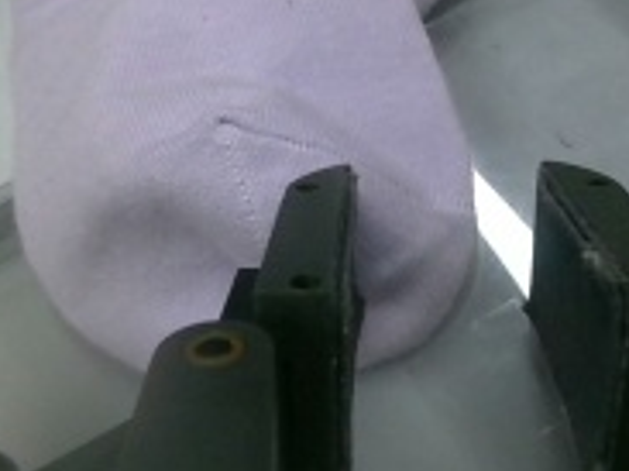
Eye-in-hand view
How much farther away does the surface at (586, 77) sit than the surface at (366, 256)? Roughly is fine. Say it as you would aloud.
three centimetres
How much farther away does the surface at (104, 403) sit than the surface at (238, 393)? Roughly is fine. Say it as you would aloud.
five centimetres
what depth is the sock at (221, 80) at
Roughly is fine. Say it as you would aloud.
eleven centimetres
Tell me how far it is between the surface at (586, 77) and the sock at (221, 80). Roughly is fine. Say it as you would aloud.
seven centimetres
